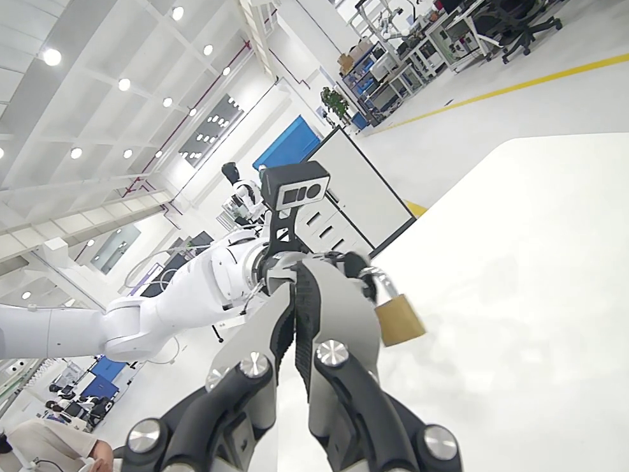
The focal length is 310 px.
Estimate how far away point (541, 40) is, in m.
2.76
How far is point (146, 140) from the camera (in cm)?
565.8
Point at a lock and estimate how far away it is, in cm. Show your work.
Position in the image: (399, 323)
Edges: (380, 269), (405, 340)
Span in pixels = sqrt((405 - 380)^2 + (340 - 269)^2) = 75 px
True span: about 5.9 cm
Depth = focal length * true span / span in pixels = 310 * 5.9 / 75 = 24.4 cm
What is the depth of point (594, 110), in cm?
148.0
